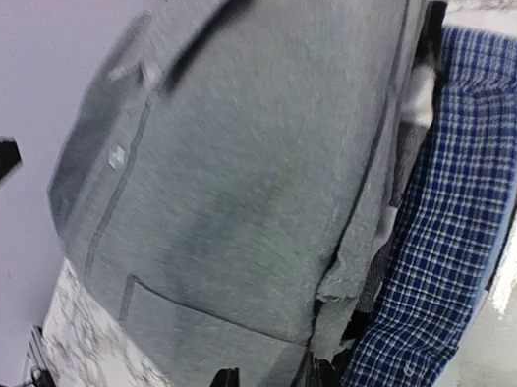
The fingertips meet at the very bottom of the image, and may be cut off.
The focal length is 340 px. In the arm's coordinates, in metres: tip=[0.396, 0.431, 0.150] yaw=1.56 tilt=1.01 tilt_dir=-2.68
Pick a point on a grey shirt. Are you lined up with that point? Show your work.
Grey shirt: at (240, 166)
Where the gripper would land if lowered straight down: (295, 377)
Offset right in the image ≈ -0.004 m
Offset up in the image ≈ 0.072 m
Image right, in the arm's axes = (cos(yaw), sin(yaw)) = (cos(1.56), sin(1.56)) = (0.011, 1.000)
Image up, in the arm's axes = (-sin(yaw), cos(yaw)) = (-1.000, 0.011)
Move = offset right × image right + offset up × image up = -0.004 × (0.011, 1.000) + 0.072 × (-1.000, 0.011) = (-0.072, -0.003) m
New position = tip + move = (0.396, 0.431) + (-0.072, -0.003) = (0.324, 0.428) m
Length of the move = √((-0.072)² + (-0.003)²) = 0.072 m
Lined up (within 0.02 m)? 0.072 ≥ 0.02, so no
